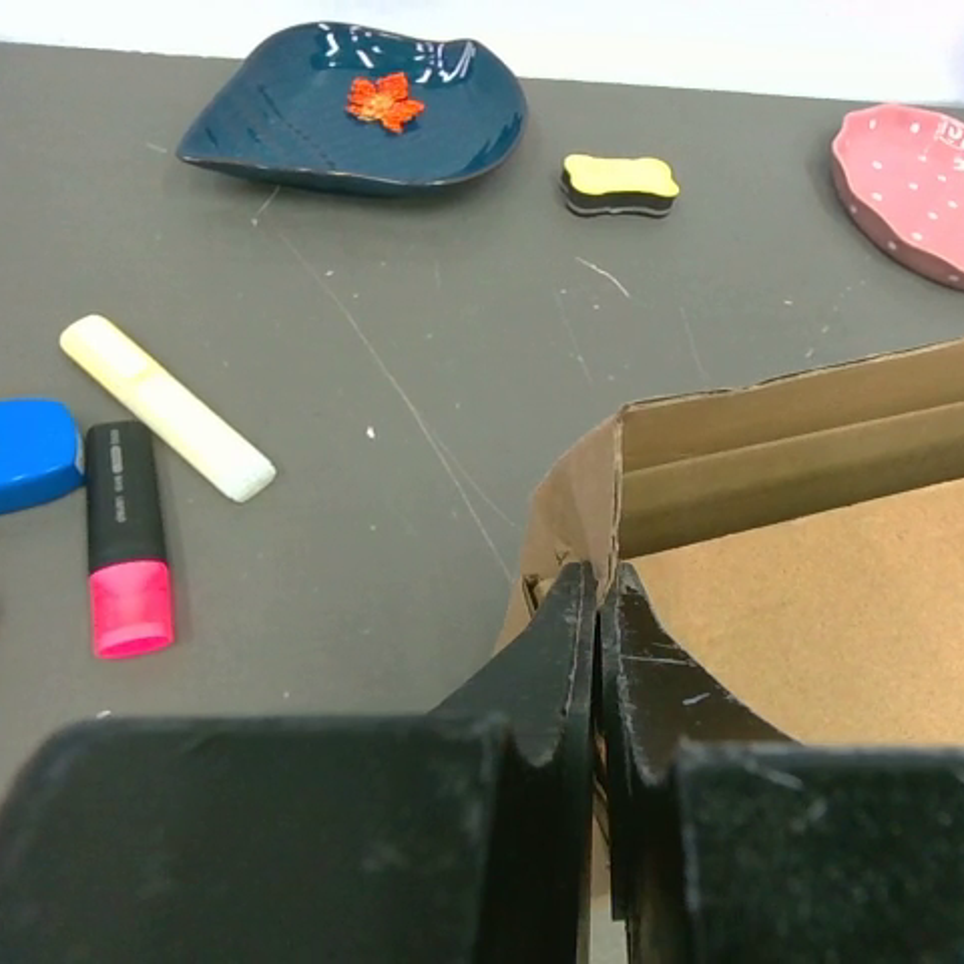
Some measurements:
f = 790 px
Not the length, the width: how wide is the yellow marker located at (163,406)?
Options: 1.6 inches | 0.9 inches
0.9 inches
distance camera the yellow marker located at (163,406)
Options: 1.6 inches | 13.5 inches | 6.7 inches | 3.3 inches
13.5 inches
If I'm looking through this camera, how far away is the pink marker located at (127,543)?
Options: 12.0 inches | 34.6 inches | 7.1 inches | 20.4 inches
12.0 inches
